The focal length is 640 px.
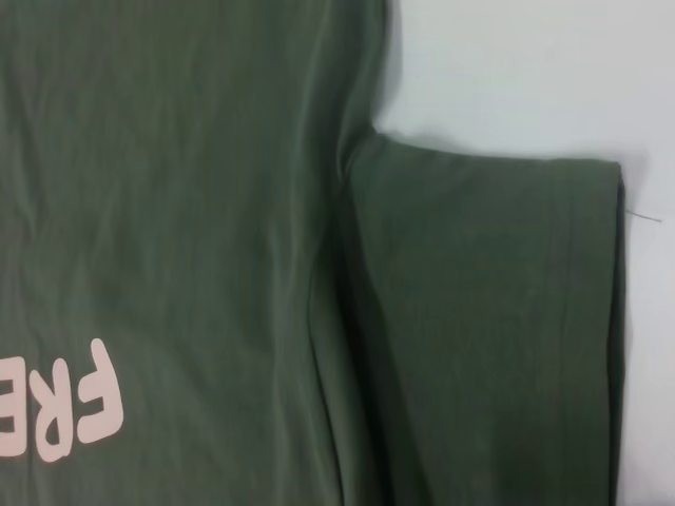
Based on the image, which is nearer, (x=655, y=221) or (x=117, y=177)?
(x=655, y=221)

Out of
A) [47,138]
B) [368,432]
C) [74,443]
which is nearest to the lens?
[368,432]

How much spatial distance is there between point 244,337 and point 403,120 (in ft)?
0.353

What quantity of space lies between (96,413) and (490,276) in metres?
0.206

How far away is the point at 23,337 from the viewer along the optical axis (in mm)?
351

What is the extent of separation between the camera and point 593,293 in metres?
0.190

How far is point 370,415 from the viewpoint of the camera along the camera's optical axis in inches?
8.82

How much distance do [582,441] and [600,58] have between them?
0.117 m

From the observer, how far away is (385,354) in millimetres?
225

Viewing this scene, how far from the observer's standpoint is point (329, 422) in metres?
0.234

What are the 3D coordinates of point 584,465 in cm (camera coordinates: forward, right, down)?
(18.6, 6.9, 6.0)

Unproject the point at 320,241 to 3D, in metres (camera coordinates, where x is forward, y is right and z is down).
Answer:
(0.237, -0.009, -0.005)

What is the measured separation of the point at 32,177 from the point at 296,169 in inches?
7.97

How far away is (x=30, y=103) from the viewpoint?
38.3 cm

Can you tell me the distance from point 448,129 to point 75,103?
0.230 metres

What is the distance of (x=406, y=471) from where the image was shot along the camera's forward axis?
0.215m

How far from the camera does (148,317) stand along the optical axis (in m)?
0.297

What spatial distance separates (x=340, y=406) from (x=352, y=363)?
0.016m

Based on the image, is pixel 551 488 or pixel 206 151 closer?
pixel 551 488

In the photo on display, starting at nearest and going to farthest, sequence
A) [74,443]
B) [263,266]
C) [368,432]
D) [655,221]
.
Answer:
[655,221], [368,432], [263,266], [74,443]

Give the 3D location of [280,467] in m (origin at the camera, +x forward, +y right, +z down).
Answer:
(0.243, -0.024, 0.080)

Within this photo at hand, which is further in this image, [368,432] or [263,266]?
[263,266]

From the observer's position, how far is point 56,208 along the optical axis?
351 millimetres
